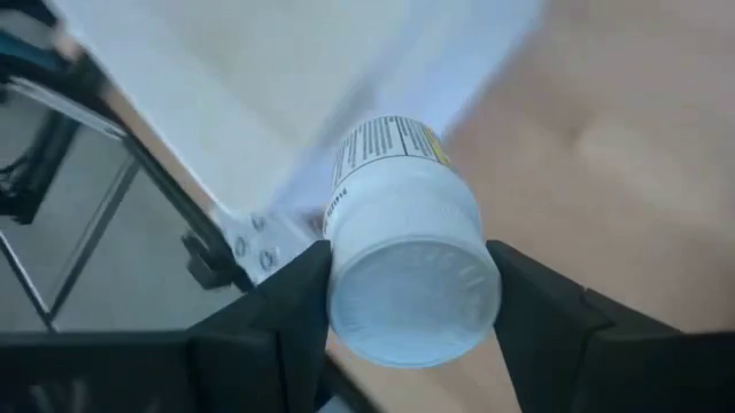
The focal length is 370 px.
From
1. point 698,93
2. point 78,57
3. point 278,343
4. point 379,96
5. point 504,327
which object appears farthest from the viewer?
point 78,57

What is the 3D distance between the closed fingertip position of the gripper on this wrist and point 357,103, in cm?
12.5

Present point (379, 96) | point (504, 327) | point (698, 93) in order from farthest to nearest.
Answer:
point (698, 93) → point (379, 96) → point (504, 327)

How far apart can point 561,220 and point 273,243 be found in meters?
0.293

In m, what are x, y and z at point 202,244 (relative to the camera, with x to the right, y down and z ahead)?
(-0.212, 0.053, 0.482)

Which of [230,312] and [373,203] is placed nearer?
[230,312]

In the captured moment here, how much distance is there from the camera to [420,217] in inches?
3.58

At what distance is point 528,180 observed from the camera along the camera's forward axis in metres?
0.350

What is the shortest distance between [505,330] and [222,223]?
0.424 m

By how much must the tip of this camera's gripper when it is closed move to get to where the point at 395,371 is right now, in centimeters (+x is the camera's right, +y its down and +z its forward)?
(2.1, 15.5, 27.6)

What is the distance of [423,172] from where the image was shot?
0.368 feet

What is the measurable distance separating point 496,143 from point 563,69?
0.090m

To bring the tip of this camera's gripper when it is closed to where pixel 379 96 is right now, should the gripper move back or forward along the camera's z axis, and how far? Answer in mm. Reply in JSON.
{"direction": "forward", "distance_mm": 108}

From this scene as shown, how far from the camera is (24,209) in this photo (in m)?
0.641

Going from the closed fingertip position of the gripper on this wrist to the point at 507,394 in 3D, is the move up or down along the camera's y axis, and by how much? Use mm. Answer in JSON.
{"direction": "down", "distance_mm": 155}

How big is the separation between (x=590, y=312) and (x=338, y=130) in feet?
0.555

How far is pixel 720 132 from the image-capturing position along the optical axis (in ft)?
0.964

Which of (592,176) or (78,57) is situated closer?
(592,176)

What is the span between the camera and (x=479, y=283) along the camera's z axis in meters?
0.087

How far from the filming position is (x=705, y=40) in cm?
30.5

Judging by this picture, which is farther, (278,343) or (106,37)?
(106,37)

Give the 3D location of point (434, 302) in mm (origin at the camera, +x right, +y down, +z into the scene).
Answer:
(17, 24, 90)

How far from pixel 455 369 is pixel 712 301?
0.701 ft

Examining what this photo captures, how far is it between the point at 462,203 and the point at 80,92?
2.433 feet

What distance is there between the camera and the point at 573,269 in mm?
327

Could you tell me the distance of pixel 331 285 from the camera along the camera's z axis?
0.300 feet

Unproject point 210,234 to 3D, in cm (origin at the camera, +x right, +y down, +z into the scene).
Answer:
(-20.8, 4.1, 49.7)
